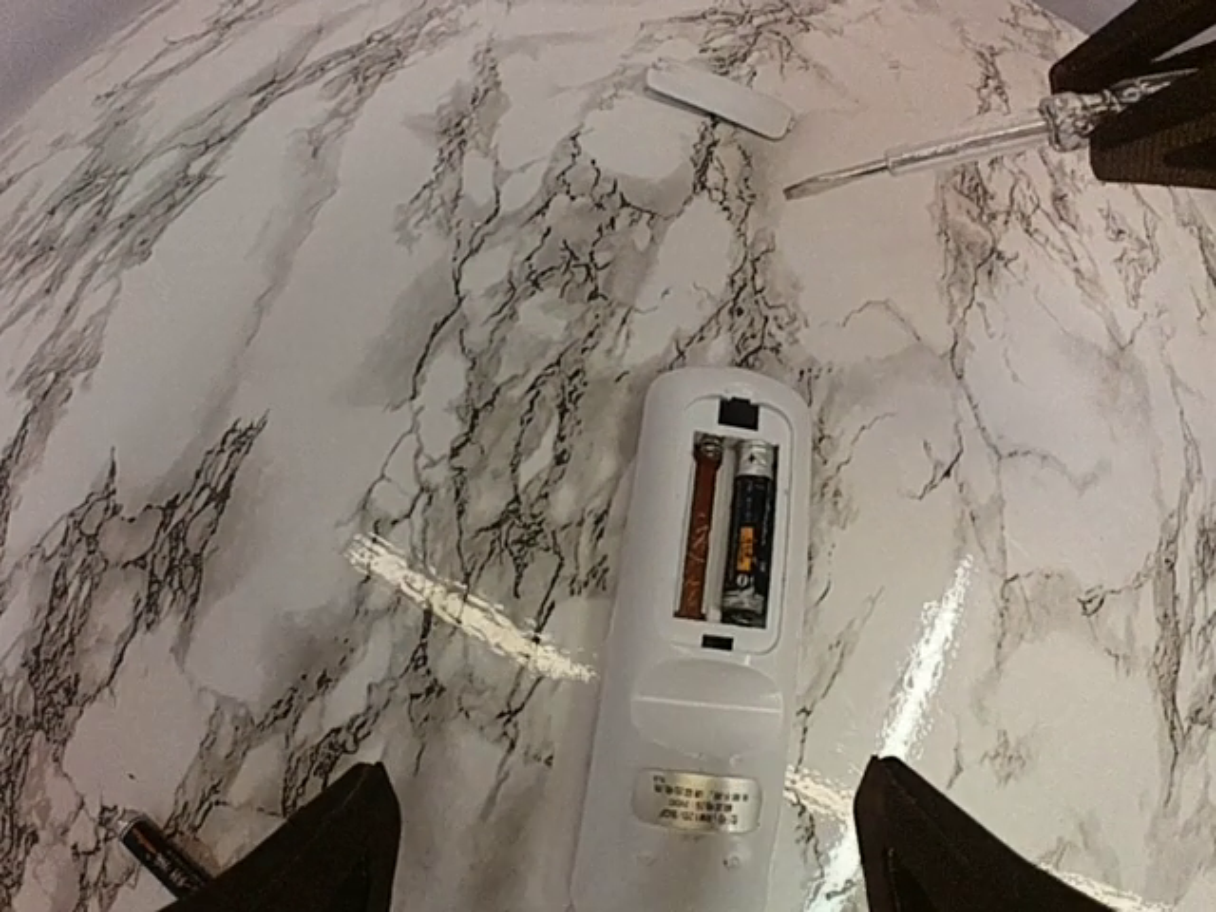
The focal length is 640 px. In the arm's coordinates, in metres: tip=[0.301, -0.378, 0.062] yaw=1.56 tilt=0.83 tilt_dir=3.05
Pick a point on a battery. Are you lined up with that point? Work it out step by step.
Battery: at (749, 546)
Where the gripper would land, going straight down: (615, 786)
Offset right in the image ~ 0.031 m
Offset up in the image ~ 0.052 m
Image right, in the arm's axes = (cos(yaw), sin(yaw)) = (cos(1.56), sin(1.56)) = (0.011, 1.000)
Image up, in the arm's axes = (-sin(yaw), cos(yaw)) = (-1.000, 0.011)
Move = offset right * image right + offset up * image up = 0.031 * (0.011, 1.000) + 0.052 * (-1.000, 0.011) = (-0.052, 0.032) m
New position = tip + move = (0.301, -0.378) + (-0.052, 0.032) = (0.249, -0.346) m
Distance to move = sqrt((-0.052)**2 + 0.032**2) = 0.061 m
Lined up (within 0.02 m)? 0.061 >= 0.02, so no
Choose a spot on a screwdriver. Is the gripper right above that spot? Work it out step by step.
Screwdriver: at (1066, 118)
Where the gripper would land, going straight down: (615, 786)
Offset right in the image ~ 0.083 m
Offset up in the image ~ 0.108 m
Image right, in the arm's axes = (cos(yaw), sin(yaw)) = (cos(1.56), sin(1.56)) = (0.011, 1.000)
Image up, in the arm's axes = (-sin(yaw), cos(yaw)) = (-1.000, 0.011)
Move = offset right * image right + offset up * image up = 0.083 * (0.011, 1.000) + 0.108 * (-1.000, 0.011) = (-0.107, 0.084) m
New position = tip + move = (0.301, -0.378) + (-0.107, 0.084) = (0.194, -0.294) m
Distance to move = sqrt((-0.107)**2 + 0.084**2) = 0.136 m
Lined up (within 0.02 m)? 0.136 >= 0.02, so no
